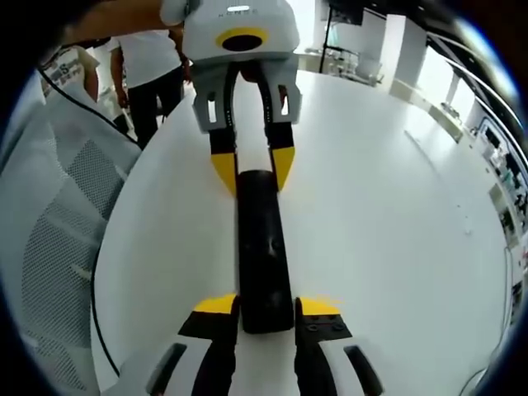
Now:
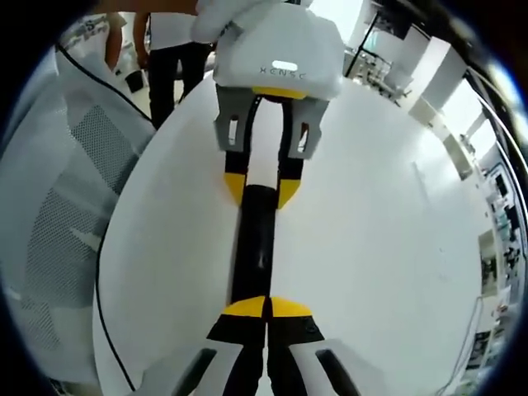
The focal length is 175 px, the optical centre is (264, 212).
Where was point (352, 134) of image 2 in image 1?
[337, 117]
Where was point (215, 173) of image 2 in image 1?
[207, 174]
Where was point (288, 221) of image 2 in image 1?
[291, 208]
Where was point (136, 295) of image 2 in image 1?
[135, 318]
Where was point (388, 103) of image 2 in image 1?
[364, 87]
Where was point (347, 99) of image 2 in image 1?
[324, 90]
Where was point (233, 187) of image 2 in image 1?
[225, 177]
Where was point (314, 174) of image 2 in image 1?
[308, 160]
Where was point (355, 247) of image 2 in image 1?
[373, 218]
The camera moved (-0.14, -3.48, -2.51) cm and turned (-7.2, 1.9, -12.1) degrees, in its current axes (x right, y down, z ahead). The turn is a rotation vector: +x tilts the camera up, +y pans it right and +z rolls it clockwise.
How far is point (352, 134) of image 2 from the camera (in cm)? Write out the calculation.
Same point in image 1: (337, 117)
Lens distortion: too large to triangulate
Depth ≈ 30.7 cm
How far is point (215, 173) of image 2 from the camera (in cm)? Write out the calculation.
Same point in image 1: (207, 174)
Lens distortion: small
With the camera's turn undone = (207, 174) rotated by (7.2, -1.9, 12.1) degrees = (210, 137)
Disparity in y = 137 − 173 = -36 px
Pixels from centre = 137 − 212 = -75 px
Depth = (focal length × move down − pixels from centre × move ahead) / disparity = (175 × (-3.48) − (-75) × (-2.51)) / (-36) = (-609 − 188.25) / (-36) = -797.25 / (-36) = 22.1 cm
